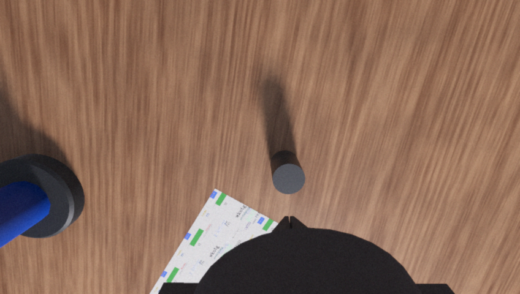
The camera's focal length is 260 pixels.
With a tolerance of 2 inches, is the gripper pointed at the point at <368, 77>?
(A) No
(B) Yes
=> A
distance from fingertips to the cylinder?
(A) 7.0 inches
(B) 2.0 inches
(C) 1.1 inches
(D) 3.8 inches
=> D
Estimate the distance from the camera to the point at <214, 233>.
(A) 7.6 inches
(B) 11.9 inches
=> B
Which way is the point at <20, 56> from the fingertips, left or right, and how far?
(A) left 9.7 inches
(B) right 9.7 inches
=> A
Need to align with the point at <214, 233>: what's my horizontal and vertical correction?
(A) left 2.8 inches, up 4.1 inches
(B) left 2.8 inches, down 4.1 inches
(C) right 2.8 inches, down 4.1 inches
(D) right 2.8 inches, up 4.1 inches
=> B
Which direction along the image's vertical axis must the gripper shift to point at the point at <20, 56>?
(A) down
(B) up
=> B
